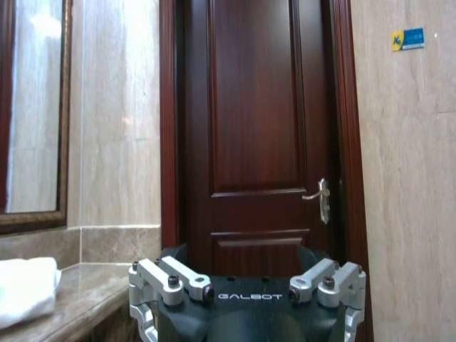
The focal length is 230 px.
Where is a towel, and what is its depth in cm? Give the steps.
Position in the image: (26, 291)
Edge pixels: (30, 258), (30, 320)
Span in the image = 320 - 258 = 62 px
True span ~ 14.1 cm
Distance = focal length * true span / span in the image = 230 * 14.1 / 62 = 52.3 cm
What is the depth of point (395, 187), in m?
0.90
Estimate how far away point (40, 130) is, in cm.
107.8
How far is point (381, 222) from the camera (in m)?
0.89
